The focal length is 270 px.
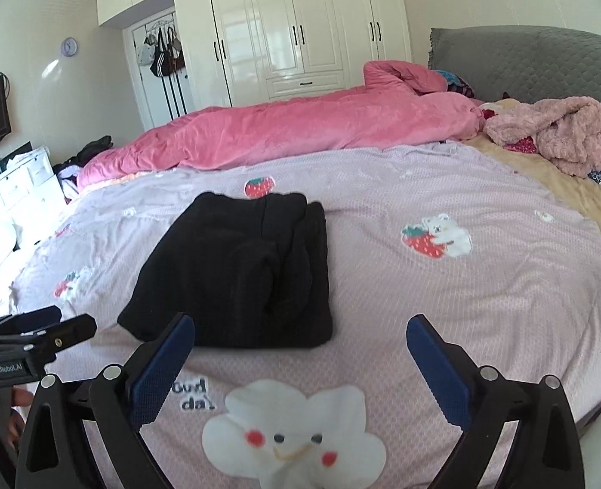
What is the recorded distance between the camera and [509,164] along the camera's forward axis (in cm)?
49.6

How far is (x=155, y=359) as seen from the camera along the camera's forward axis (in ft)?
0.234

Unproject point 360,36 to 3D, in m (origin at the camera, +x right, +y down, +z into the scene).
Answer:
(0.611, -2.123, 2.033)

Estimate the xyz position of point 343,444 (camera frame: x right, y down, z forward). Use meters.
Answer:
(0.029, 0.132, 0.136)

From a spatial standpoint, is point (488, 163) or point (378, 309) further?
point (488, 163)

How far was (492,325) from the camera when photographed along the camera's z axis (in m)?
0.181

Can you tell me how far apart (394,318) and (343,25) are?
113.46 inches

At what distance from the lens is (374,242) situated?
1.036ft

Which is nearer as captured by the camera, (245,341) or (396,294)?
(245,341)

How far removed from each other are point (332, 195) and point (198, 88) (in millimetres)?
2653

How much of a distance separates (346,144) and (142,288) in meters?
0.498

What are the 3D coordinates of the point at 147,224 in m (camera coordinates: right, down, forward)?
(-0.299, -0.038, 0.453)

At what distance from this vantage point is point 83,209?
1.997 ft

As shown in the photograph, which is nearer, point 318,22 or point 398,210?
point 398,210

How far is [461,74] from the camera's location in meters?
1.226

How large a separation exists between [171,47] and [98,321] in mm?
3540

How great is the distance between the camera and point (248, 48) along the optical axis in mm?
2079

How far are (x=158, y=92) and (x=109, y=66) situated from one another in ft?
2.743

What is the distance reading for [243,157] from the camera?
58.0 centimetres

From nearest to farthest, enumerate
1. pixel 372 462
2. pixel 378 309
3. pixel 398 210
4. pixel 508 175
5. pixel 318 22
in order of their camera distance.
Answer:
pixel 372 462
pixel 378 309
pixel 398 210
pixel 508 175
pixel 318 22

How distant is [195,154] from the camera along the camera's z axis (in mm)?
665

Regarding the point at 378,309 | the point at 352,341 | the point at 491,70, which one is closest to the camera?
the point at 352,341

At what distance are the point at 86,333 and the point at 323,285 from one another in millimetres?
204
